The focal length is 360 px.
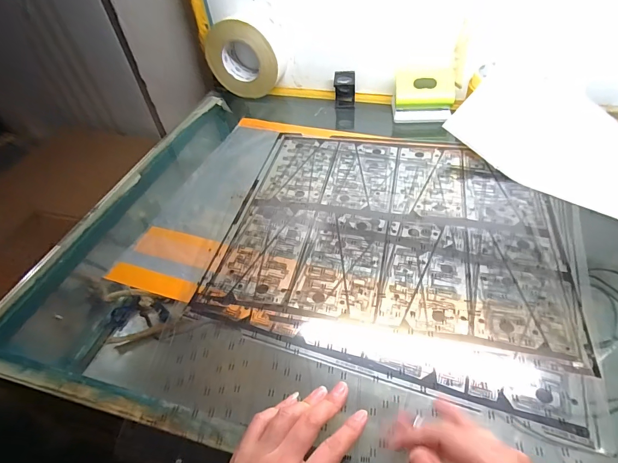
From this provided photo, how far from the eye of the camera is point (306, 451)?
281mm

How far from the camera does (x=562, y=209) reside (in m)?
0.462

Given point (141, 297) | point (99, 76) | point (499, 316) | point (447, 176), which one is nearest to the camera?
point (499, 316)

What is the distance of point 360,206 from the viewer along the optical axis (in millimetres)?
498

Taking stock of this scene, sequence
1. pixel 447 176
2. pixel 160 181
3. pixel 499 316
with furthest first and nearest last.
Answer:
1. pixel 160 181
2. pixel 447 176
3. pixel 499 316

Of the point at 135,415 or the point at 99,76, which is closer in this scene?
the point at 135,415

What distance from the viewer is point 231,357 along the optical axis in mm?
361

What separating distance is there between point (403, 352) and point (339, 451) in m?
0.113

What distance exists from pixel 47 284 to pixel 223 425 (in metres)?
0.322

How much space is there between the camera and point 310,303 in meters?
0.396

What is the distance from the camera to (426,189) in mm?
510

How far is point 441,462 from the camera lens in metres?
0.240

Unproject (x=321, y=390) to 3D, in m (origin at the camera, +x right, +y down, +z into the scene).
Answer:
(0.011, 0.146, 0.326)

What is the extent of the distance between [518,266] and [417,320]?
0.142 m

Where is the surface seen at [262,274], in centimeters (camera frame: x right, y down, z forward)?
(-5.5, 5.2, 43.1)

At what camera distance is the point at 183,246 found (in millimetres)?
474

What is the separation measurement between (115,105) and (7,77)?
27.3 cm

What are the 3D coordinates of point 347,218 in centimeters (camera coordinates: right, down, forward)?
(5.2, -1.7, 48.2)

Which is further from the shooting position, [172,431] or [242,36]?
[242,36]

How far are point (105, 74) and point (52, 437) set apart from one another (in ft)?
4.616

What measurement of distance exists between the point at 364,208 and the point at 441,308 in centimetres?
17.6

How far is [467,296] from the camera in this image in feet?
1.256
